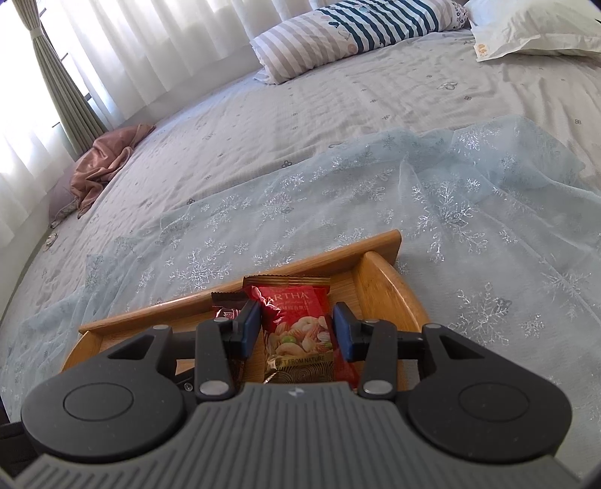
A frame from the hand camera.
**Which sits in front relative to the camera, the nut bag seen at column 301, row 331 or the bed seen at column 338, row 132? Tell me briefly.**
Closer: the nut bag

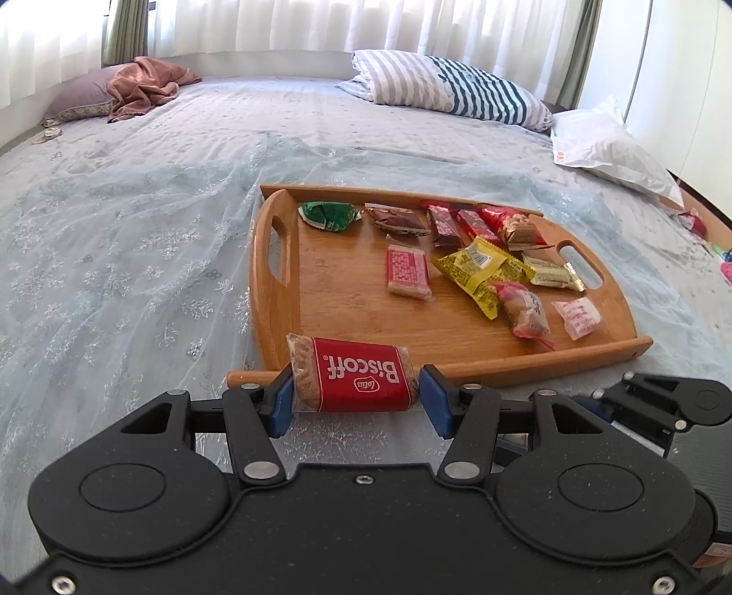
**Which sits in front relative to the camera, the wooden tray seen at column 348, row 293 or the surface at column 501, row 32? Tell me briefly.**
Closer: the wooden tray seen at column 348, row 293

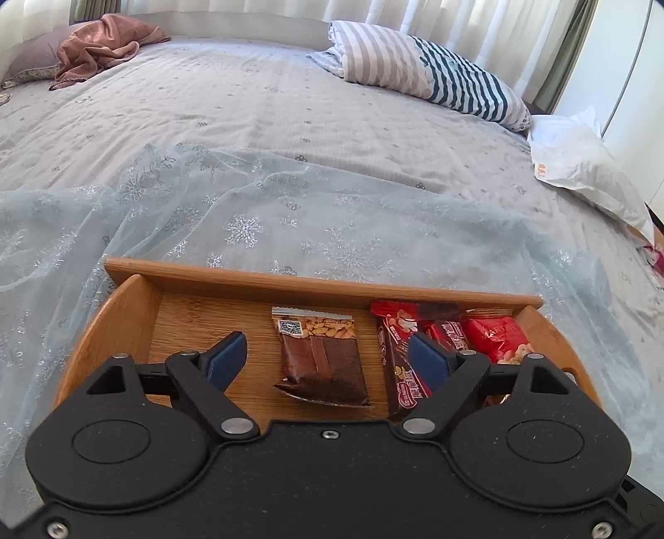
**Which sits in front relative to the camera, the tray seen at column 125, row 307 or the white pillow seen at column 581, row 166? Tell me briefly.**
Closer: the tray

